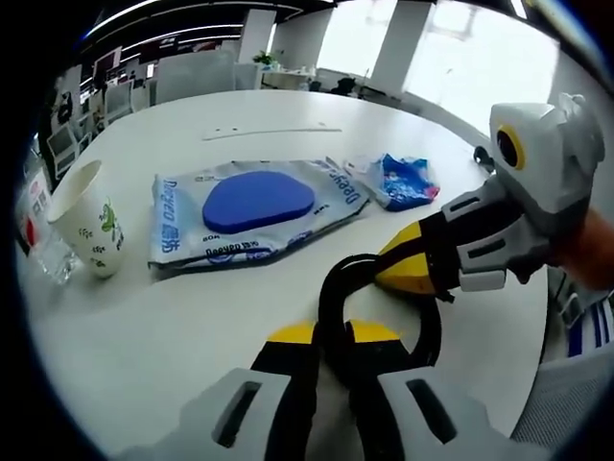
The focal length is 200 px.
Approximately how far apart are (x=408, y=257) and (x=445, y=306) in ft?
0.245

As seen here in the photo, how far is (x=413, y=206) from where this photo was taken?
254 millimetres

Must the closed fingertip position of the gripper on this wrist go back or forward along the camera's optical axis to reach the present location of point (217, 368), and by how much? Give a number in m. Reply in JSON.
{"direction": "back", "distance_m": 0.033}

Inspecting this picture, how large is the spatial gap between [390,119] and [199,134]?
72.0 centimetres

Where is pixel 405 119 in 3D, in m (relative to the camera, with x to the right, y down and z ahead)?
(0.396, -0.585, 0.838)

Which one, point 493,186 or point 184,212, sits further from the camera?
point 184,212

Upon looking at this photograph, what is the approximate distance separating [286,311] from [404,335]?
3.53 inches

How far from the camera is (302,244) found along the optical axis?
17.3 cm

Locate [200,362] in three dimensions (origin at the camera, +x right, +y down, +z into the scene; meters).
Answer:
(-0.078, 0.078, 0.090)

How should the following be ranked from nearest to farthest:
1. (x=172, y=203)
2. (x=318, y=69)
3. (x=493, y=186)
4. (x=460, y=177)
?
(x=493, y=186) < (x=172, y=203) < (x=460, y=177) < (x=318, y=69)

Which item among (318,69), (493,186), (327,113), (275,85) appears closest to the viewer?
(493,186)

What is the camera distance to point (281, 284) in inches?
5.62

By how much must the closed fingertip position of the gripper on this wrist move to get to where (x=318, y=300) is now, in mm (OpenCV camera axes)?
(-2, -5, 17)

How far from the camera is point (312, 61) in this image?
3027mm

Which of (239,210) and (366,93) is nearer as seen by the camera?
(239,210)

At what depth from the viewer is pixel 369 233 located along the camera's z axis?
0.201 m

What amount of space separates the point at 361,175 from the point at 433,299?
196mm

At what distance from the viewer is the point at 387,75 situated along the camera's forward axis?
2.042 metres

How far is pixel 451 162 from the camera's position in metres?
0.509

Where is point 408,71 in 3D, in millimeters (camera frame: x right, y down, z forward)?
(1041, -2091, 1780)

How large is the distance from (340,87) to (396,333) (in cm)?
261.0

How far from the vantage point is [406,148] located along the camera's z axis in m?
0.451

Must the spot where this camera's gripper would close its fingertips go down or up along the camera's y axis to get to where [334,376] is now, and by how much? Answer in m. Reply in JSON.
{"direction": "down", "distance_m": 0.038}

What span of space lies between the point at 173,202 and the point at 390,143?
460 mm

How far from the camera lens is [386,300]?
152 millimetres

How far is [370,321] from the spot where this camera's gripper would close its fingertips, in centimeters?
3.9

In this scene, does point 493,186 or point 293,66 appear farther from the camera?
point 293,66
